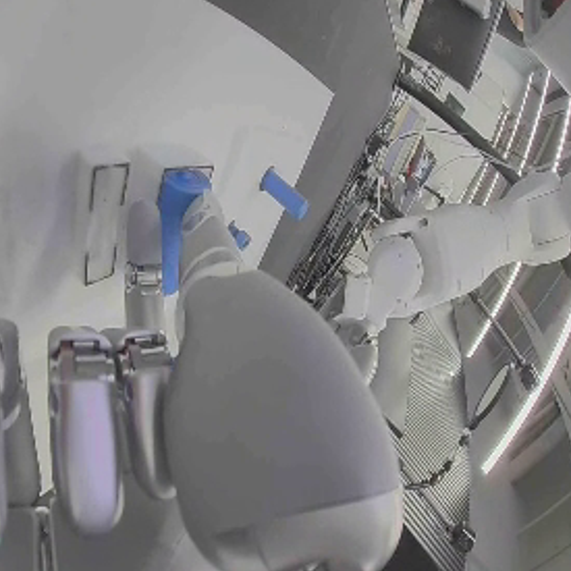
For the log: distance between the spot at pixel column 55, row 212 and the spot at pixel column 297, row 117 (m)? 0.22 m
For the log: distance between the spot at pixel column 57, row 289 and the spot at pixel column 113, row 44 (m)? 0.10 m
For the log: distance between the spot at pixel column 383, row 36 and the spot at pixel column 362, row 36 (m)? 0.10 m
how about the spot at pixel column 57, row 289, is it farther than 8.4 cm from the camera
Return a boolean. True
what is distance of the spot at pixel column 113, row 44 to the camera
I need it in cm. 8 cm
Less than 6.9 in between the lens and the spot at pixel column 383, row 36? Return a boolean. False
